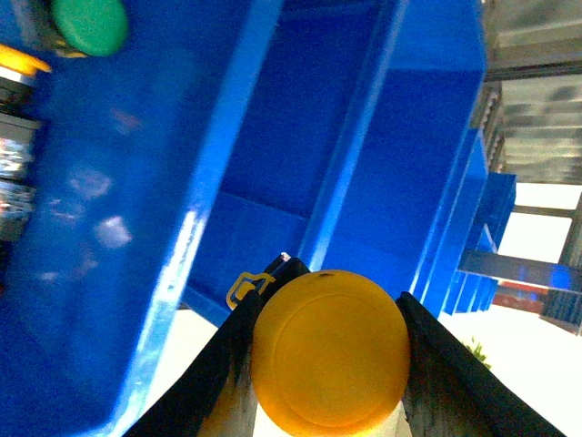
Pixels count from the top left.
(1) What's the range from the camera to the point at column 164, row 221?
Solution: I'd estimate 6.9 inches.
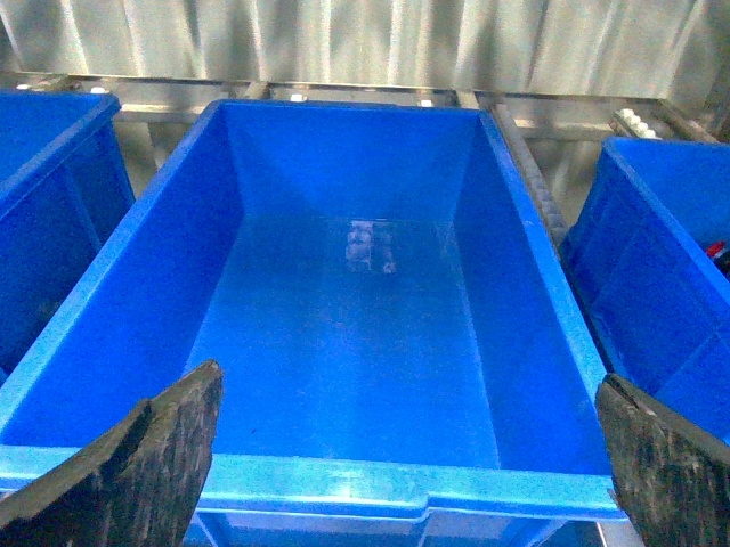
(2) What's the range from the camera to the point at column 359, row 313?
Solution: I'd estimate 21.8 inches.
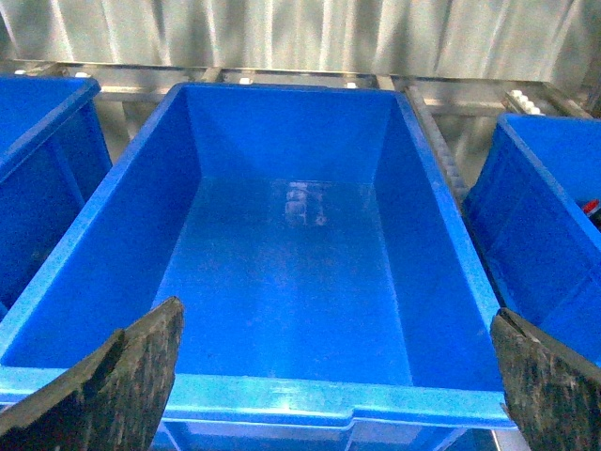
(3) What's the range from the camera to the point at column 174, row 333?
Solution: I'd estimate 3.4 inches.
